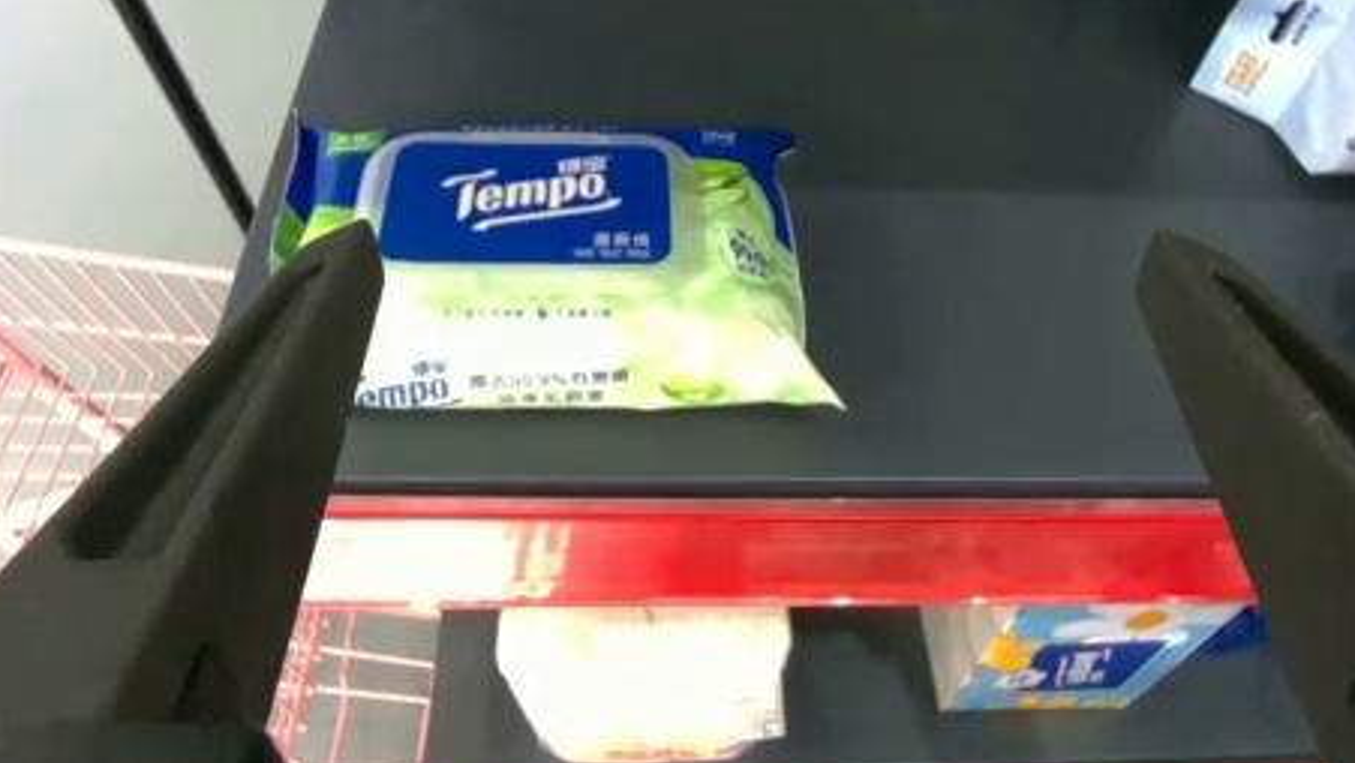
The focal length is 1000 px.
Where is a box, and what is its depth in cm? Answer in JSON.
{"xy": [1017, 659], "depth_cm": 58.6}
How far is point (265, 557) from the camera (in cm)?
9.3
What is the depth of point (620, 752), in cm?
60.6
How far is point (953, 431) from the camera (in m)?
0.346
